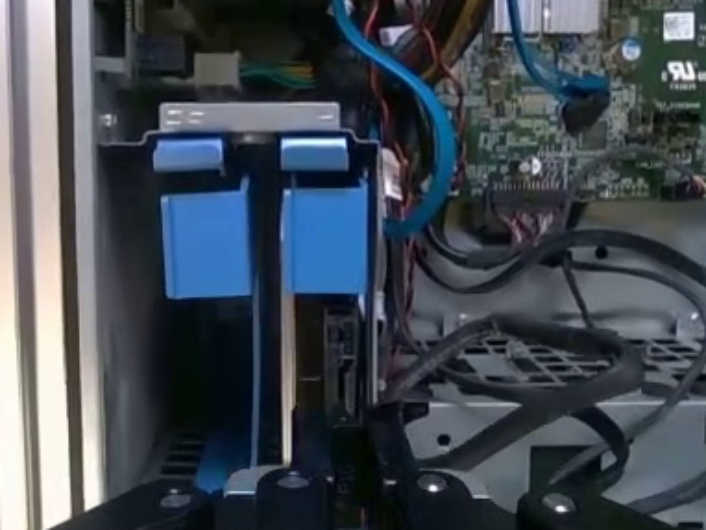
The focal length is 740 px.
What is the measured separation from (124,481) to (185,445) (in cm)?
6.1

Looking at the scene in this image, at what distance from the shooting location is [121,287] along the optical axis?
0.640 feet

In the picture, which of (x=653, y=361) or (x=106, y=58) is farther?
(x=653, y=361)

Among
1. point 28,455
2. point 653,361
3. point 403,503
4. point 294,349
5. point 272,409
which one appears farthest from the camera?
point 28,455

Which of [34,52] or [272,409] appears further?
[34,52]

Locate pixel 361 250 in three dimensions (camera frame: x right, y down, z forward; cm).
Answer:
(0.2, -0.4, 18.2)

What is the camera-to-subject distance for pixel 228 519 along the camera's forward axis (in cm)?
11.1

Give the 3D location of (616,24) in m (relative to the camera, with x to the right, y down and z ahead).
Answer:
(0.110, -0.101, 0.311)

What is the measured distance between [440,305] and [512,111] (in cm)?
9.1

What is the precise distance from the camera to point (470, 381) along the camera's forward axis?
25.9cm

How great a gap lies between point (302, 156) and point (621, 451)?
0.15 metres

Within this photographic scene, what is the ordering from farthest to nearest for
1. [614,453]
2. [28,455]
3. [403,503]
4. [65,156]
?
1. [28,455]
2. [614,453]
3. [65,156]
4. [403,503]

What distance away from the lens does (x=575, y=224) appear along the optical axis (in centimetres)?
33.5

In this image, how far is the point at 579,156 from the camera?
0.32 meters

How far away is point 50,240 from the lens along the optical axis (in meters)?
0.33

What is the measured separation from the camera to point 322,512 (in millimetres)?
105

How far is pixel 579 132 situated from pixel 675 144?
0.04 metres

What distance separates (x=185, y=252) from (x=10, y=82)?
0.644ft

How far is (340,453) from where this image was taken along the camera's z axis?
147mm

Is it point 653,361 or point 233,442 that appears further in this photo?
point 653,361

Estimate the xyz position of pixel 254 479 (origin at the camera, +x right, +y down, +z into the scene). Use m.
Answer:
(-0.016, 0.034, 0.119)

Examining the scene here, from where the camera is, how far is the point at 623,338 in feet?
1.06

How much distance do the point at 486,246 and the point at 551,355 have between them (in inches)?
2.07
